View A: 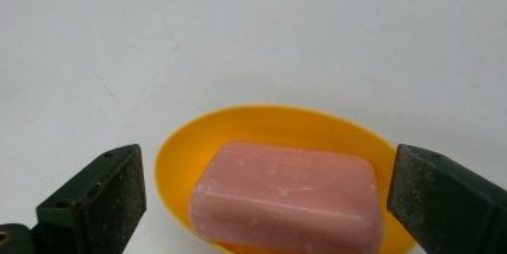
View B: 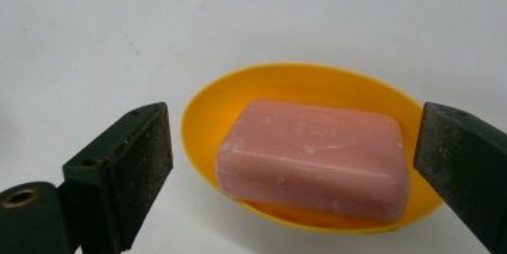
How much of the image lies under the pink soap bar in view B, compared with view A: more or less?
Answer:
more
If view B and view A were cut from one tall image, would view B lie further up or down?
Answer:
down
